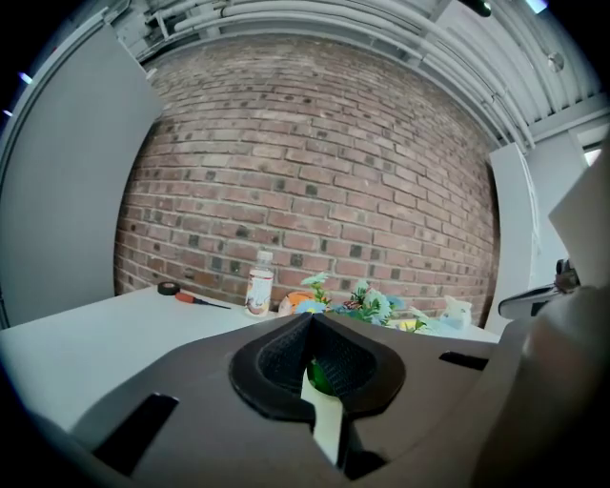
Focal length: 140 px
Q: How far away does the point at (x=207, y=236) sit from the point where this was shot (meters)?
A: 0.422 m.
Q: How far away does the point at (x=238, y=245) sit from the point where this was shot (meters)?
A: 0.433 m.
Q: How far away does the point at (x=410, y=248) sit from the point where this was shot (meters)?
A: 0.495 m.
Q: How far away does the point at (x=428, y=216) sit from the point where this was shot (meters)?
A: 0.507 m.
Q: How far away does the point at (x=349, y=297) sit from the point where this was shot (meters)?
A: 0.467 m.
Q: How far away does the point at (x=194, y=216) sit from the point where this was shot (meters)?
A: 0.417 m.
